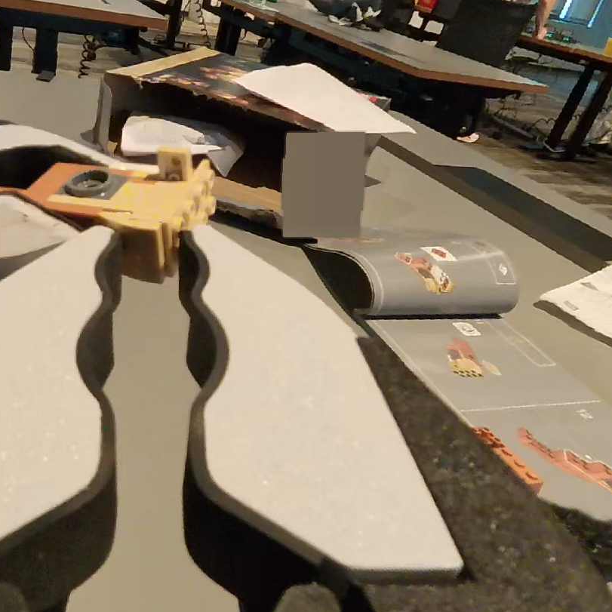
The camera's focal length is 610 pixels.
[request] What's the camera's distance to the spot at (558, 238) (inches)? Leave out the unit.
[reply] 29.4
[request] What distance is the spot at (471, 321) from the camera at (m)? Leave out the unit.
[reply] 0.492
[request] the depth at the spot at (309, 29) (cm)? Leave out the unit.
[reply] 304.0
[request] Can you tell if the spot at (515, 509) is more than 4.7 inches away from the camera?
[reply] No.
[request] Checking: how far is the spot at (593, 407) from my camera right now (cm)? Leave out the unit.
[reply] 44.3
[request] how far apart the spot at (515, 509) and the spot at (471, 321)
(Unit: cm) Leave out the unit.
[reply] 42.3
